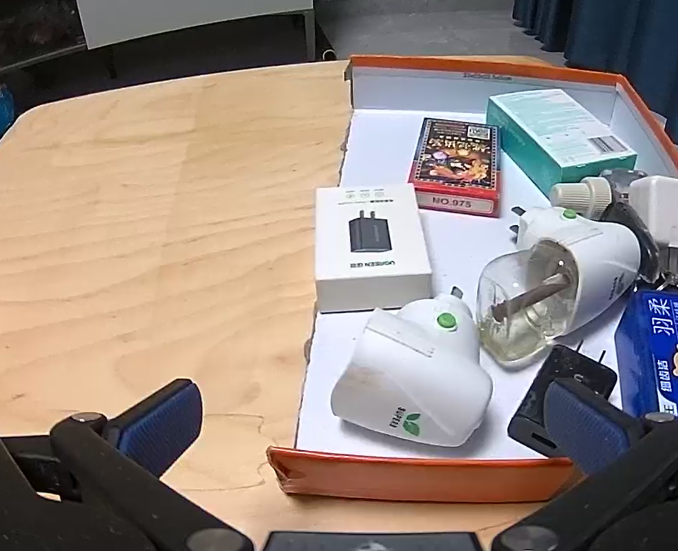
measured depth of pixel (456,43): 1500 mm
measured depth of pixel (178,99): 472 mm
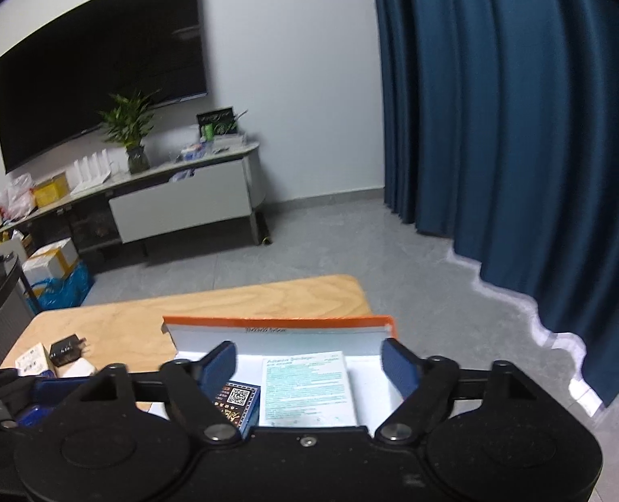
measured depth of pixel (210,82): 1289 mm
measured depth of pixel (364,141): 1571 mm
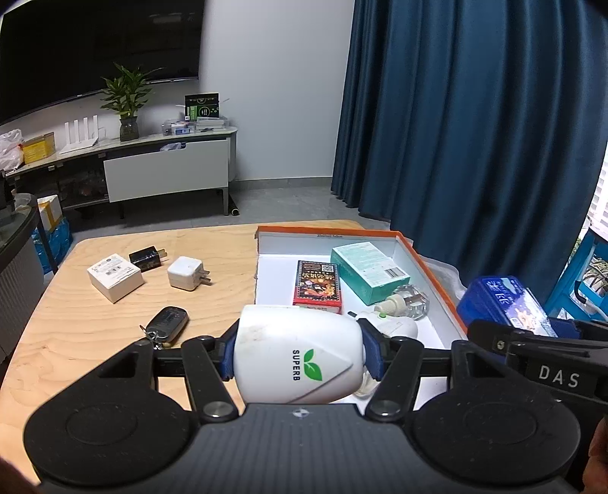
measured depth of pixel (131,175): 1069 mm
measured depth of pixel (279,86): 1459 mm
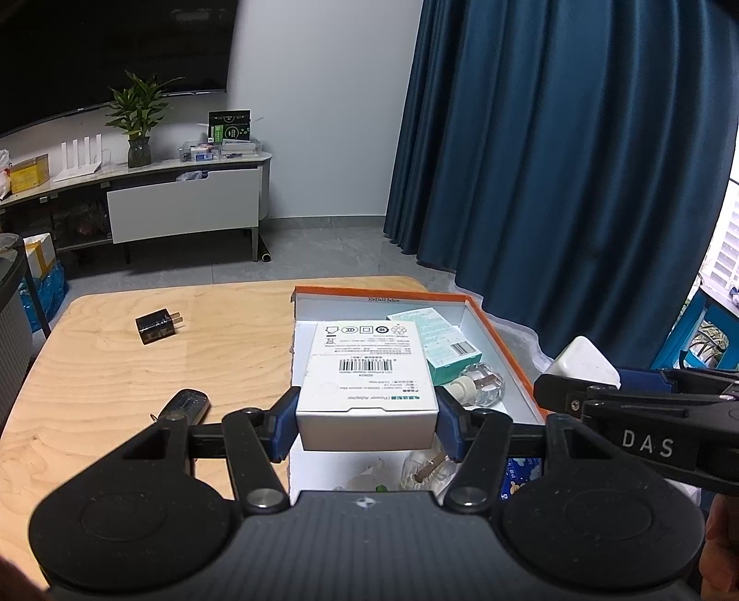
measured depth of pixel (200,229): 1171 mm
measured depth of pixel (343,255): 1589 mm
